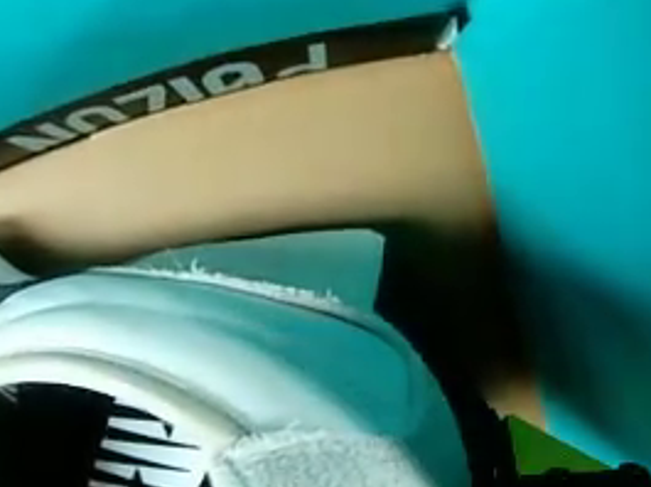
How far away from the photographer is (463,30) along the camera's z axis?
0.153 meters

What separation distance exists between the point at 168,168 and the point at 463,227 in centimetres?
10.4

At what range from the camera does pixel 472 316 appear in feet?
0.555

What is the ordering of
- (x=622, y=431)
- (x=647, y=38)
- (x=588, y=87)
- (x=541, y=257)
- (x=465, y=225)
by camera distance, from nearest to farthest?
(x=647, y=38) → (x=588, y=87) → (x=622, y=431) → (x=541, y=257) → (x=465, y=225)

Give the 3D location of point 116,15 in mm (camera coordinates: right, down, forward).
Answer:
(-52, -51, 107)

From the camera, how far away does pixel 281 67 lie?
0.163m

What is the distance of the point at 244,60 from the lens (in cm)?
15.2

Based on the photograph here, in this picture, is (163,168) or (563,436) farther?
(163,168)

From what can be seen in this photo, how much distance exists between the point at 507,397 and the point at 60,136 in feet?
0.603

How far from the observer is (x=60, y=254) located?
18.0 centimetres

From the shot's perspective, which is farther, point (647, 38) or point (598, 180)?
point (598, 180)

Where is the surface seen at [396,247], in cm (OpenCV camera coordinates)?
(2.4, 0.1, 17.2)

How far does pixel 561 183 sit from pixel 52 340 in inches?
4.53

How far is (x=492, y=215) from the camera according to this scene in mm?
169

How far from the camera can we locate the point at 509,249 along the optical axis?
163mm

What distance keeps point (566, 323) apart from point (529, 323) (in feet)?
0.105

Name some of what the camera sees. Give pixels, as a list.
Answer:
- white shoe (119, 394)

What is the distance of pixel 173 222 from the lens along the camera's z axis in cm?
17.7
